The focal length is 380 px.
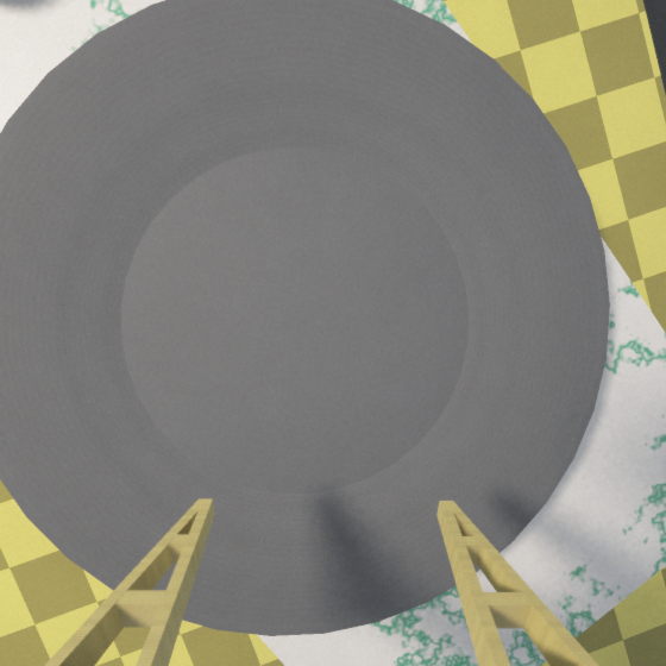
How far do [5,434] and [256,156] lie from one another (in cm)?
14.9

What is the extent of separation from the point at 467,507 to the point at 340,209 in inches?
5.59

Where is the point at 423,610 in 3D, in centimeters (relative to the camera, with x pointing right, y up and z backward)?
(4.4, -13.5, -18.6)

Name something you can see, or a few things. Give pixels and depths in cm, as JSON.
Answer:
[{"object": "plate", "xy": [290, 305], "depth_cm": 16.6}]

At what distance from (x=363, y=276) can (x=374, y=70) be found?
8.2cm

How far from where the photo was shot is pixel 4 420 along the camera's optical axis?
0.491 feet

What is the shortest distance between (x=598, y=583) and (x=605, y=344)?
0.125 m

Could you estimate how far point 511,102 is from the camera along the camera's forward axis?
15.4 cm

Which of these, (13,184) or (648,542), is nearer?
(13,184)

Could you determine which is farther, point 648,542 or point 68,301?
point 648,542

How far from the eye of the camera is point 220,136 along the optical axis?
157 millimetres

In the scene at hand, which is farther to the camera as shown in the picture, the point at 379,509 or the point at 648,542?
the point at 648,542

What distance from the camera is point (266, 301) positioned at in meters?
0.166

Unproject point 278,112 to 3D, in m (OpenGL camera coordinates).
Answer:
(-0.022, 0.090, -0.157)

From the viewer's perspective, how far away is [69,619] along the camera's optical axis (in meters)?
0.175

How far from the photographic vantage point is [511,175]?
0.160 meters

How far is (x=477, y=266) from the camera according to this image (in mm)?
169

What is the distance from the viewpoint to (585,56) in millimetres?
173
